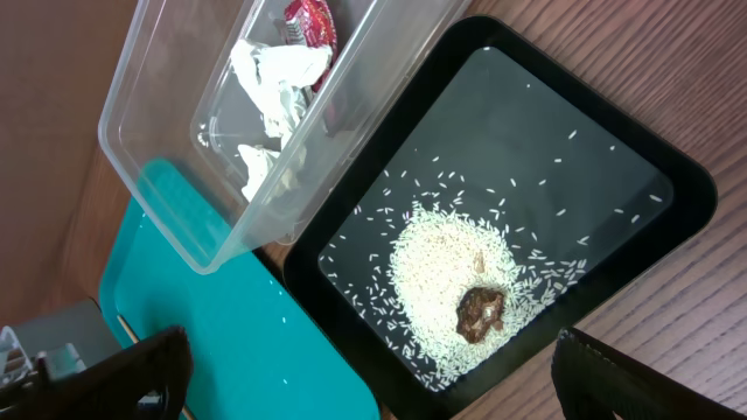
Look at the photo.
| the black tray located at (x=647, y=162) L-R distance from jaws | 6.9 inches right. |
| forward distance from the fingertips along the approach axis to the black tray located at (x=647, y=162) | 6.2 inches. |
